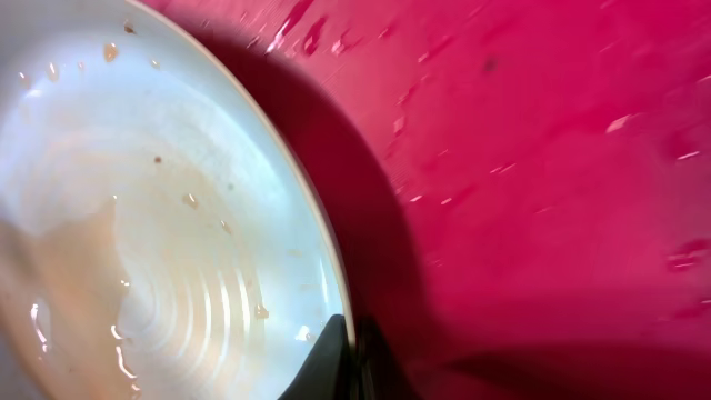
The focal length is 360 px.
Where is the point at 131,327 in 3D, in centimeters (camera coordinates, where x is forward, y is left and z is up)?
(12.5, 7.7, -4.5)

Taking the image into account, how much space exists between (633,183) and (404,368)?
0.069 metres

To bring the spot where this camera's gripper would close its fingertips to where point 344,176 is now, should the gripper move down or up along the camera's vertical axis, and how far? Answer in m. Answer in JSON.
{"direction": "up", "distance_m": 0.041}

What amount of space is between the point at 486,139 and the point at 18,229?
0.167 meters

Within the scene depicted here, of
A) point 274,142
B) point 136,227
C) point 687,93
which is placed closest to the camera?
point 687,93

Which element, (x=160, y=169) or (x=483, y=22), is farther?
(x=160, y=169)

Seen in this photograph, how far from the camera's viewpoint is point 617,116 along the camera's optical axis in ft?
0.233

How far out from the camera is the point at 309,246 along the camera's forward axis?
9.6 cm

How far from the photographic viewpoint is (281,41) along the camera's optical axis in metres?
0.091

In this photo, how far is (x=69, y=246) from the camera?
12.8 cm

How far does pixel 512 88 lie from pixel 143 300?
12.7cm

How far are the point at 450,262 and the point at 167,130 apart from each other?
0.088 metres

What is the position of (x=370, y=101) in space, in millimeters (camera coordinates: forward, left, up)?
(86, -4, 23)

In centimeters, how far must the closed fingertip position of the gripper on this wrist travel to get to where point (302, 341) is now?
1.7

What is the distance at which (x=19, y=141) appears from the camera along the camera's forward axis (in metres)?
0.128

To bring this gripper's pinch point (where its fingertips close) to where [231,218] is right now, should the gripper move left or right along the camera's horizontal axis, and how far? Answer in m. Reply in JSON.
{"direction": "left", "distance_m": 0.034}

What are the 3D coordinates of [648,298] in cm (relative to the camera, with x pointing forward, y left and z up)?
(7.5, -6.2, -2.1)

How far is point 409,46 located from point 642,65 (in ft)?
0.149

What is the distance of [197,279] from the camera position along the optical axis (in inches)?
4.37

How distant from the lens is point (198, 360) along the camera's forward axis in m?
0.117

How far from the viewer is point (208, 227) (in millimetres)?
107

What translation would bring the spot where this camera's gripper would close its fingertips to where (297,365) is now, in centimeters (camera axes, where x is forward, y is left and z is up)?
(1.0, 1.6, -1.4)

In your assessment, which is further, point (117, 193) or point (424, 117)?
point (117, 193)

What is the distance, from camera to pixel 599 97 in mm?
71

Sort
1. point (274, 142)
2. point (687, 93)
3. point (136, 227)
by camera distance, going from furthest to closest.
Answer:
point (136, 227) → point (274, 142) → point (687, 93)

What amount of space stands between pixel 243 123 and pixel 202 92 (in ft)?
0.052
